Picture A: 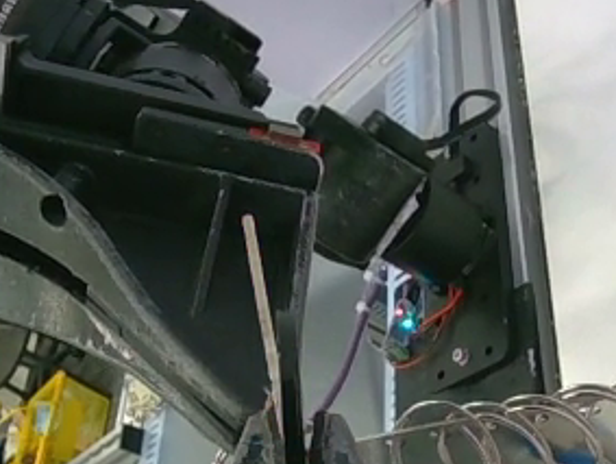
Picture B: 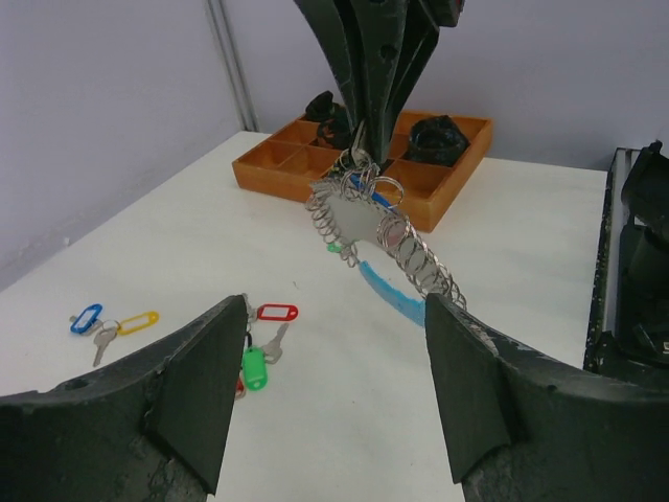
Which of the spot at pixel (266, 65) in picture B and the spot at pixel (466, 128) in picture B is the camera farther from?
the spot at pixel (266, 65) in picture B

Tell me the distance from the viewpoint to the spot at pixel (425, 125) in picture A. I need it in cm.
approximately 70.2 cm

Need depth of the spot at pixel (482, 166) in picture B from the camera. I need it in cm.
approximately 64.4 cm

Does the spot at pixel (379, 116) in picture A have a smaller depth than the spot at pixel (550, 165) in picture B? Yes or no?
yes

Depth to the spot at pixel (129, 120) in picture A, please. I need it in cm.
approximately 23.1 cm

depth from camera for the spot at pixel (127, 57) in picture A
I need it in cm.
approximately 31.1 cm

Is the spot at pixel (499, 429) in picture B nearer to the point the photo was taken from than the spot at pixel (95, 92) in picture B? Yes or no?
yes

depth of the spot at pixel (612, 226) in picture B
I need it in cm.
approximately 49.3 cm

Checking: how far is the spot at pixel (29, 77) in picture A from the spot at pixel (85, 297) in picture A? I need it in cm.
approximately 6.4 cm

